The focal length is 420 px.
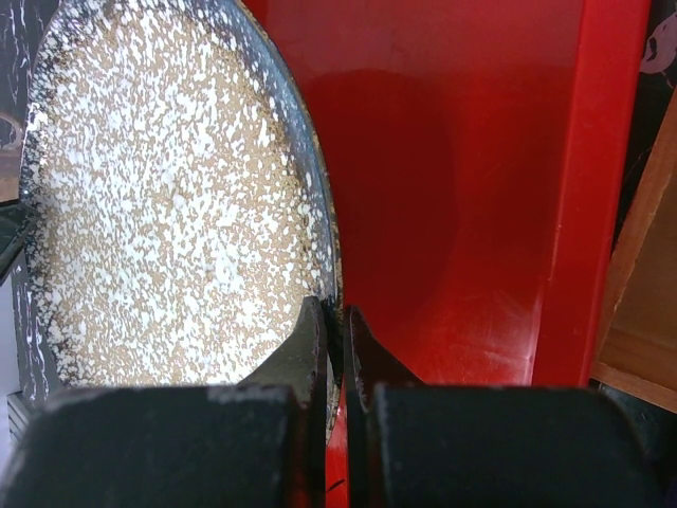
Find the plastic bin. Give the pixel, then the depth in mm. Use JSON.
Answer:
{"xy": [465, 212], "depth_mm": 200}

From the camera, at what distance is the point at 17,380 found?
0.717 meters

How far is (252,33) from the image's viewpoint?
13.7cm

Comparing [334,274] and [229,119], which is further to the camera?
[229,119]

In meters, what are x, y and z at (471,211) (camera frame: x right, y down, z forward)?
(0.062, -0.023, 0.199)

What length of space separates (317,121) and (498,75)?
0.346ft

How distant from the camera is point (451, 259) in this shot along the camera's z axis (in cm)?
20.8

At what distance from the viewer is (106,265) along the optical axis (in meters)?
0.233

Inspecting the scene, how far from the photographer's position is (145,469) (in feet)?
0.100

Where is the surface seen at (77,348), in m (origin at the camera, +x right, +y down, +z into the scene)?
(-0.160, 0.054, 0.247)

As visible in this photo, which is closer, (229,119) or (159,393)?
(159,393)

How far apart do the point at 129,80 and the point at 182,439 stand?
21.2cm

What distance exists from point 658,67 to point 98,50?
0.243 m

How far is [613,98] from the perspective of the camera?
10.7 centimetres

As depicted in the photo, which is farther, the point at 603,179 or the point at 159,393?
the point at 603,179

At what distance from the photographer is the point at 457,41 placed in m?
0.191

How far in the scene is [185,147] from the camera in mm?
185

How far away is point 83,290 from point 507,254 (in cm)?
23.8
